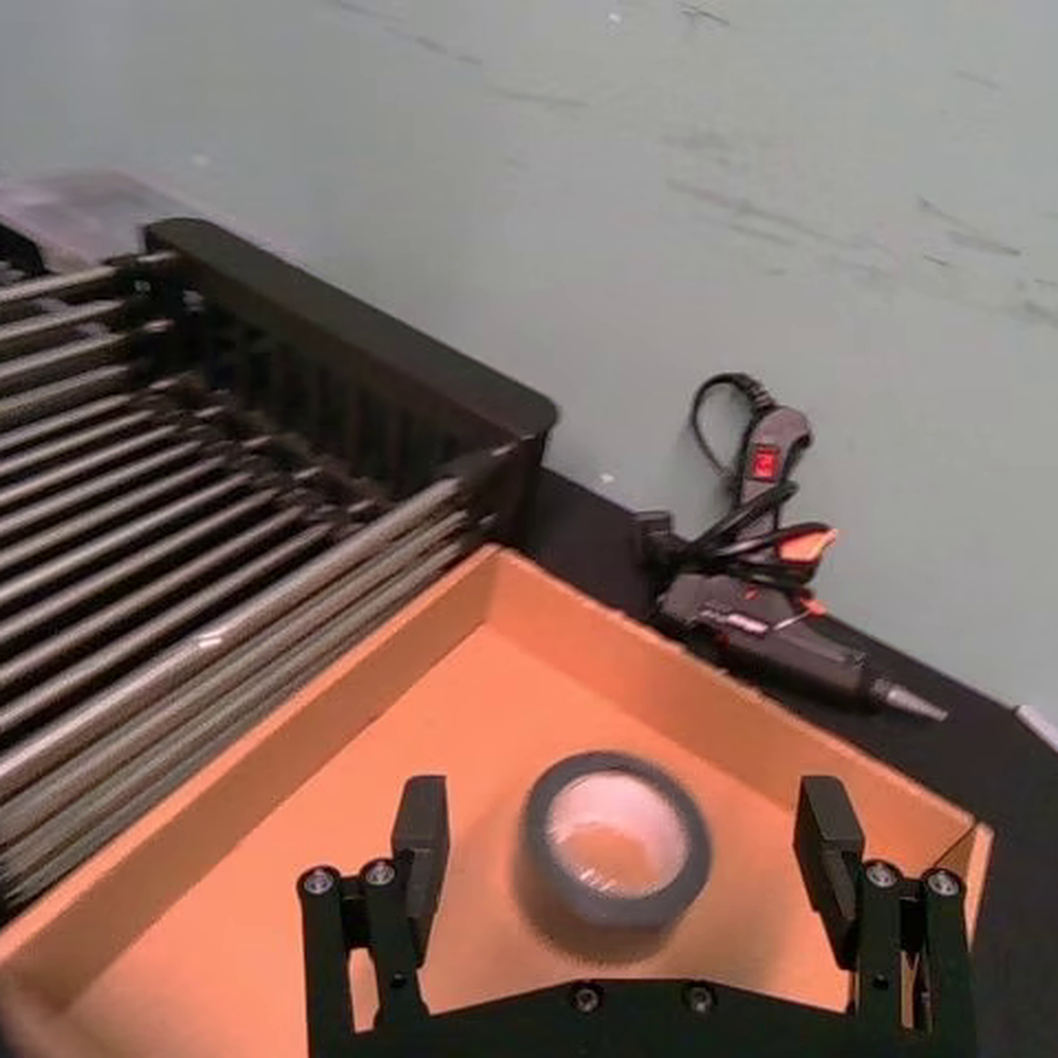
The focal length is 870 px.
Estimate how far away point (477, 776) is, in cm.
29.9
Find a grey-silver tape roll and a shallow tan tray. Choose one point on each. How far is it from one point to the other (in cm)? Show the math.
Grey-silver tape roll: pixel (616, 843), depth ≈ 29.0 cm
Shallow tan tray: pixel (159, 948), depth ≈ 23.4 cm
Difference across the image ≈ 12.6 cm
Depth difference = 29.0 - 23.4 = 5.6 cm
Distance = √(difference across the image² + depth difference²) = √(12.6² + 5.6²) = 13.8 cm
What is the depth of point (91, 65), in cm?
50.5
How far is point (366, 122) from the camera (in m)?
0.421
